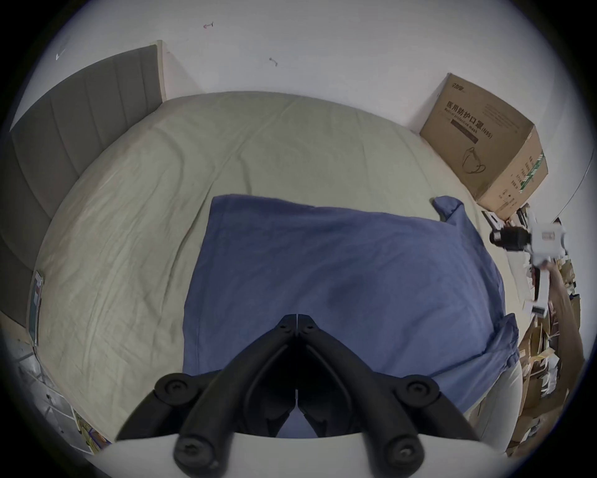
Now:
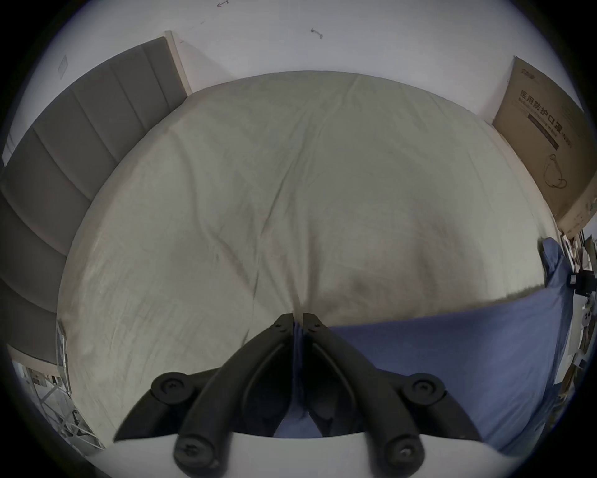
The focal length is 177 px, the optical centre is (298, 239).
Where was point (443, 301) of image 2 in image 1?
[315, 204]
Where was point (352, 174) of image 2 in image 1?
[268, 154]
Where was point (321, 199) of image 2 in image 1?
[249, 163]
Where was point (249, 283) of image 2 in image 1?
[209, 194]
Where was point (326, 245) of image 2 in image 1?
[248, 179]
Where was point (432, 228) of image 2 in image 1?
[311, 176]
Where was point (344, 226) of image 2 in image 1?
[259, 173]
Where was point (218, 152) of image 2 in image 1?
[194, 142]
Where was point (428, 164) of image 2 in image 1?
[321, 150]
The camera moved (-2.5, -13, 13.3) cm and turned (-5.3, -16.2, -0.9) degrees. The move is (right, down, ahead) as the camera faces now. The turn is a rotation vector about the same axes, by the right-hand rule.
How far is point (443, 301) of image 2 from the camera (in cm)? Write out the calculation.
In image 1: (315, 204)
Lens distortion: too large to triangulate
Estimated depth ≈ 11.3 cm
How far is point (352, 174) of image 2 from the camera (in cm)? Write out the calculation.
In image 1: (268, 154)
Lens distortion: too large to triangulate
Estimated depth ≈ 17.8 cm
